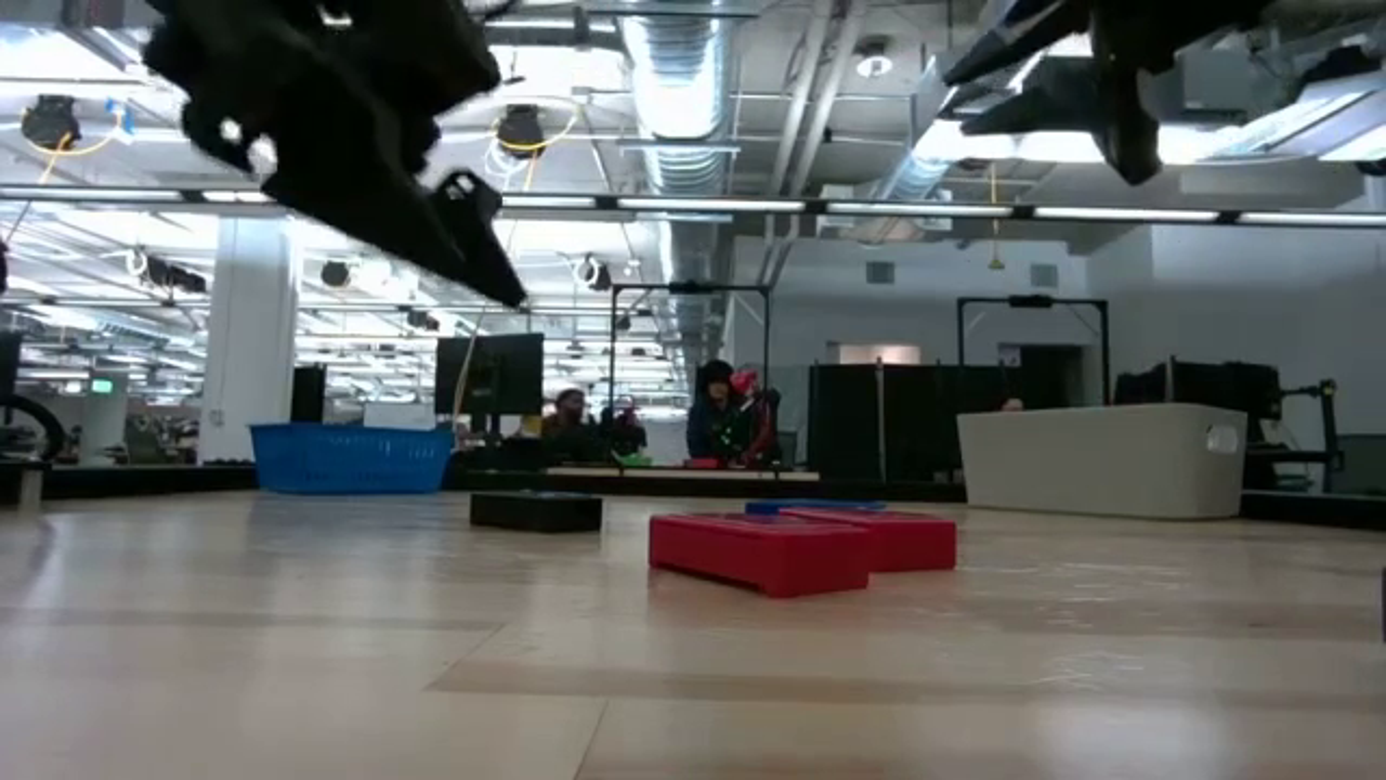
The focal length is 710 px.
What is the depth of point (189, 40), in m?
0.344
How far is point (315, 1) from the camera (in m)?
0.397
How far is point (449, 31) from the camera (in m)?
0.315
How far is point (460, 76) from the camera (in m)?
0.347
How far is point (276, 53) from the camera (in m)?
0.249
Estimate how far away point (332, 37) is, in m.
0.322
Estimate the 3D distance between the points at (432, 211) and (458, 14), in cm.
9.9
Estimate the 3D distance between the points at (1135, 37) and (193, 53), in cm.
50.1
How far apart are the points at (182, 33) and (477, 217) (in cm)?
16.2
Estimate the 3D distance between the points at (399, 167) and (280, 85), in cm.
5.1
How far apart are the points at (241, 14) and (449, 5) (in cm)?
9.4
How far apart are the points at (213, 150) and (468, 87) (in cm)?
13.4
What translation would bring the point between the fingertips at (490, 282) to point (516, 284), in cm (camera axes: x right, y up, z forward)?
0.4, 0.4, 3.1
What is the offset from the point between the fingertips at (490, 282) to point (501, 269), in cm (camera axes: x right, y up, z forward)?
-0.4, 1.2, 3.4
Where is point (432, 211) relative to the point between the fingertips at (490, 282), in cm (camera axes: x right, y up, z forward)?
-1.5, 2.5, -3.4
